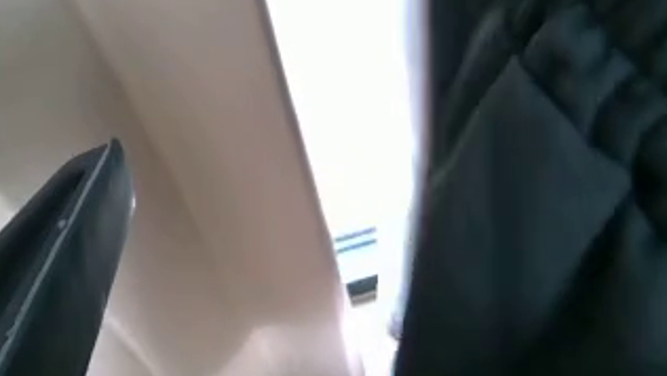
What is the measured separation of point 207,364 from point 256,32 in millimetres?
560

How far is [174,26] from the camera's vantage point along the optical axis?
50.4 cm

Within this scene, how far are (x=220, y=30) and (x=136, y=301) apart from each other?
0.343m

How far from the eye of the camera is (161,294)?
0.754 metres

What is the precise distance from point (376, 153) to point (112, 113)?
9.08 inches

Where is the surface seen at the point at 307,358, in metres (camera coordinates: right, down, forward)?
(-0.042, 0.259, 1.061)

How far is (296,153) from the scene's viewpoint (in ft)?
2.045

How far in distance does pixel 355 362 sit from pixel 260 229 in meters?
0.425

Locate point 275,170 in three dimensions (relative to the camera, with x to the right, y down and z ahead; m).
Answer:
(-0.054, -0.017, 0.639)

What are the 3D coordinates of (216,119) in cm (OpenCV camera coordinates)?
(-9.9, -5.8, 58.3)

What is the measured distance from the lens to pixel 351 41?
52.0cm

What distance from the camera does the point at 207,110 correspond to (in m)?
0.576

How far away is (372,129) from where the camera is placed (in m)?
0.607

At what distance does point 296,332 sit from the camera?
3.237 feet

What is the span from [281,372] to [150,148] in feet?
2.025

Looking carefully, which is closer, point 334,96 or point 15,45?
point 15,45

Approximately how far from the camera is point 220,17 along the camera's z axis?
49.3cm

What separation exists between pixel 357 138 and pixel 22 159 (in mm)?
273

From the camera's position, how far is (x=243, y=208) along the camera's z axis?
2.273 ft
